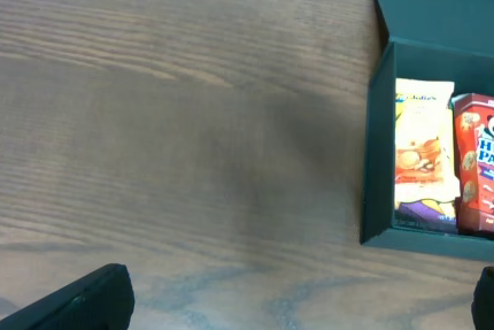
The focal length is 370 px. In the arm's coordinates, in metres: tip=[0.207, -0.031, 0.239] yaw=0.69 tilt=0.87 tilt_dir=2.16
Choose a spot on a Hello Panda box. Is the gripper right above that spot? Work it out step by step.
Hello Panda box: at (493, 135)
Spot straight below the gripper: (265, 307)
Offset right in the image: about 0.210 m
Offset up in the image: about 0.154 m
Image right, in the arm's axes = (cos(yaw), sin(yaw)) = (cos(0.69), sin(0.69)) = (0.771, 0.637)
Image up, in the arm's axes = (-sin(yaw), cos(yaw)) = (-0.637, 0.771)
Move = offset right * image right + offset up * image up = 0.210 * (0.771, 0.637) + 0.154 * (-0.637, 0.771) = (0.064, 0.253) m
Goal = tip + move = (0.207, -0.031) + (0.064, 0.253) = (0.271, 0.222) m
Distance to move = sqrt(0.064^2 + 0.253^2) = 0.261 m
Lined up (within 0.02 m)? 0.261 >= 0.02, so no
